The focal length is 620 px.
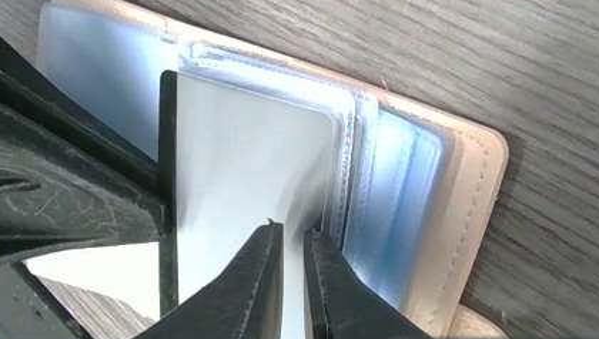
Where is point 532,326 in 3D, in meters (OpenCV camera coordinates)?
(0.049, 0.033, 0.130)

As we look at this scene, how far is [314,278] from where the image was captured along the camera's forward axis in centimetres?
11.2

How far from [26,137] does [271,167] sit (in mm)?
63

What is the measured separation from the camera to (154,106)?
18.0cm

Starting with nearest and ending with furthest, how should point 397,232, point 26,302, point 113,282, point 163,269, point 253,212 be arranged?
point 397,232, point 253,212, point 163,269, point 113,282, point 26,302

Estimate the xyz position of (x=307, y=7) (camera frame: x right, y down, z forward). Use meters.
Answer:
(0.002, -0.039, 0.147)

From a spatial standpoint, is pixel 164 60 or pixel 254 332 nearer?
pixel 254 332

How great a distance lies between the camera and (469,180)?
0.419 feet

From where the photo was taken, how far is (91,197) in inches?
6.54

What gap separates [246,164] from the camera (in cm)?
15.7

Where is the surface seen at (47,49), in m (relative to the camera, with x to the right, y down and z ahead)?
(-0.083, -0.040, 0.204)

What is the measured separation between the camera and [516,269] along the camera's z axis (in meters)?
0.129

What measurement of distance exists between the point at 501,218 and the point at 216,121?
7.4 cm

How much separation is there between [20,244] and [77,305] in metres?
0.091

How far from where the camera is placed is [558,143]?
0.387ft

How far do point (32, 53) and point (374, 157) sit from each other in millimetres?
156

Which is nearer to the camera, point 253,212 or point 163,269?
point 253,212

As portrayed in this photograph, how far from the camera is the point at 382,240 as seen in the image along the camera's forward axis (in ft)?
0.464

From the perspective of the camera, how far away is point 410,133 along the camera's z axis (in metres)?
0.132

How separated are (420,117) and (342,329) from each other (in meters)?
0.062

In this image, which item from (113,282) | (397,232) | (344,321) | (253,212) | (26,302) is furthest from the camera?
(26,302)

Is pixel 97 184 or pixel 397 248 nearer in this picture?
pixel 397 248

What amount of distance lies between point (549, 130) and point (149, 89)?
0.112 m
